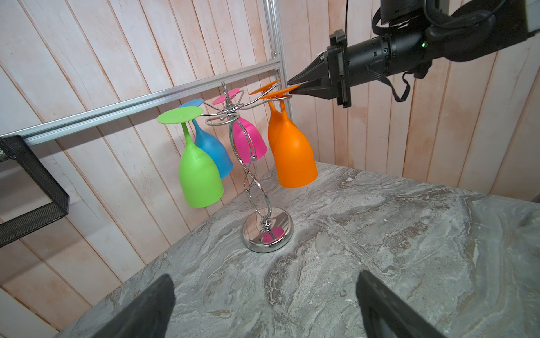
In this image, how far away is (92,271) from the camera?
47.5 cm

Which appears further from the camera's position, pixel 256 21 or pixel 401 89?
pixel 256 21

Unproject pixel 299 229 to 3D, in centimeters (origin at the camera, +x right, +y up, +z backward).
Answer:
(9.4, -14.1, -51.2)

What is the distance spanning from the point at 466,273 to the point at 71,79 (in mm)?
859

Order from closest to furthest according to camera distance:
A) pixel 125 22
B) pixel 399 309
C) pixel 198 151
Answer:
1. pixel 399 309
2. pixel 198 151
3. pixel 125 22

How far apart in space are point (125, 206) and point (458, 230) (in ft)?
2.62

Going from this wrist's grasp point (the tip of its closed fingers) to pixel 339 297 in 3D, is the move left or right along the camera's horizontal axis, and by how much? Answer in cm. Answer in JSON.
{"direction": "right", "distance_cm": 14.1}

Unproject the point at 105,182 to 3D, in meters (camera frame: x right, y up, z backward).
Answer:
(-0.396, -0.020, -0.471)

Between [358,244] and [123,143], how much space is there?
0.62 m

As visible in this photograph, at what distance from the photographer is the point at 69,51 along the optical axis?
0.40 meters

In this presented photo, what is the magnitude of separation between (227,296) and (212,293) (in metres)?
0.04

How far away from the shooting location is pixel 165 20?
0.51 meters

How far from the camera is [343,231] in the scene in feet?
1.55

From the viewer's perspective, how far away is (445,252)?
37.6cm

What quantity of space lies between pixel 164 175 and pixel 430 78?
783 mm

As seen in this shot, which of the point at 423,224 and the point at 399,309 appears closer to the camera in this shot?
the point at 399,309

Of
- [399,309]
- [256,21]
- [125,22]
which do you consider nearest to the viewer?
[399,309]

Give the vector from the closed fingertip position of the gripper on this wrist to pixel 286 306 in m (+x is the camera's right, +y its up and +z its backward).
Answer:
(0.043, -0.185, -0.269)

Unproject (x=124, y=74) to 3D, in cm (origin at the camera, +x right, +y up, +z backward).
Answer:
(-34.5, 22.9, -46.4)

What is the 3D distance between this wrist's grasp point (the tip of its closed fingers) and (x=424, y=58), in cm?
33.6

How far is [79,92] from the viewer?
0.41 meters

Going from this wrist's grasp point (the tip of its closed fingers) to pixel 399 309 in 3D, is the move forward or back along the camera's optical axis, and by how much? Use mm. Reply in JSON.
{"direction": "back", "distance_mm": 27}

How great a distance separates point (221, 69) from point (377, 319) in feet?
2.30

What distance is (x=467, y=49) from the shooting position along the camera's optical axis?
212 millimetres

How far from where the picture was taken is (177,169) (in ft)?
1.92

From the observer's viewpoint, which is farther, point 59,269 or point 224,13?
point 224,13

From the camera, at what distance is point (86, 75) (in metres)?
0.42
